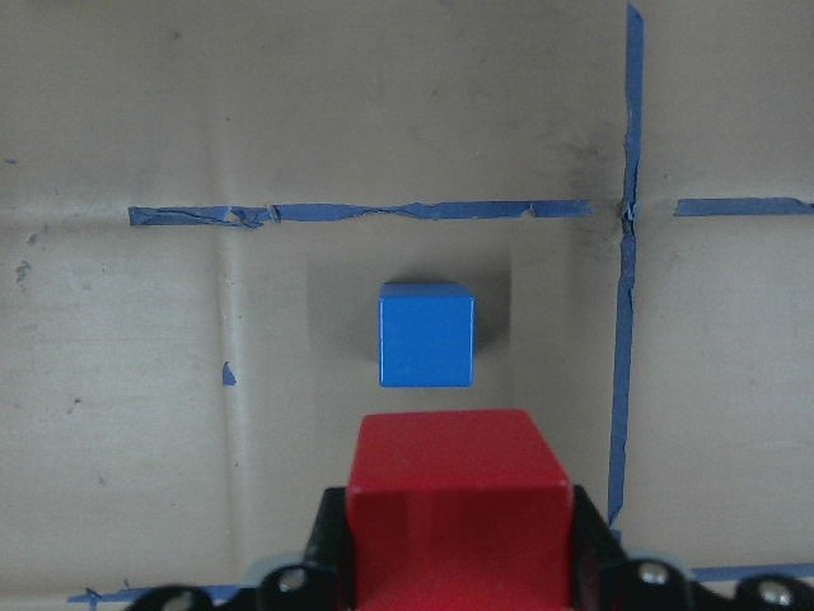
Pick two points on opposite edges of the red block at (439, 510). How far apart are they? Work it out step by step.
Actual span ≈ 4.9 cm
Endpoints: (347, 510), (571, 510)
Apparent span = 571 − 347 = 224 px
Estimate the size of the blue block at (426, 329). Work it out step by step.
Actual span ≈ 5.6 cm
Endpoints: (426, 284), (426, 386)
Apparent span = 386 − 284 = 102 px
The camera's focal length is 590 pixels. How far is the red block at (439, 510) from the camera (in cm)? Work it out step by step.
Distance from the camera = focal length × actual span / apparent span = 590 × 4.9 / 224 = 12.9 cm
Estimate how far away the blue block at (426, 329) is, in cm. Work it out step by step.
Distance from the camera = focal length × actual span / apparent span = 590 × 5.6 / 102 = 32.4 cm
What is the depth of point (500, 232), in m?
0.35
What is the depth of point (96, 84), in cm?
32.5
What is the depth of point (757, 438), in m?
0.37
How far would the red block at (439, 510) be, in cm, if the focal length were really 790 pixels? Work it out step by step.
Distance from the camera = focal length × actual span / apparent span = 790 × 4.9 / 224 = 17.3 cm
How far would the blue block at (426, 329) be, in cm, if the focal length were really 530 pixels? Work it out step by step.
Distance from the camera = focal length × actual span / apparent span = 530 × 5.6 / 102 = 29.1 cm
